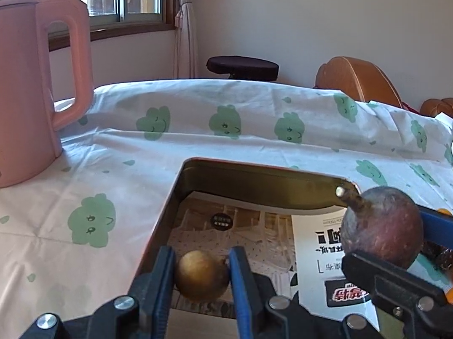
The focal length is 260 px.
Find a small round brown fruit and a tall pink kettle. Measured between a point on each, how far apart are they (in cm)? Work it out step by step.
Small round brown fruit: pixel (200, 276), depth ≈ 10.4 cm
Tall pink kettle: pixel (9, 120), depth ≈ 21.8 cm
Gap in the image plane ≈ 24.0 cm
Depth gap = 21.8 - 10.4 = 11.4 cm
Straight-line distance = √(gap in the image plane² + depth gap²) = √(24.0² + 11.4²) = 26.6 cm
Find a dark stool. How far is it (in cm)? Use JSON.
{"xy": [240, 67], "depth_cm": 181.0}
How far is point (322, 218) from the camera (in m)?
0.216
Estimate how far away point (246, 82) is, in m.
0.375
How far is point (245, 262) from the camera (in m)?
0.103
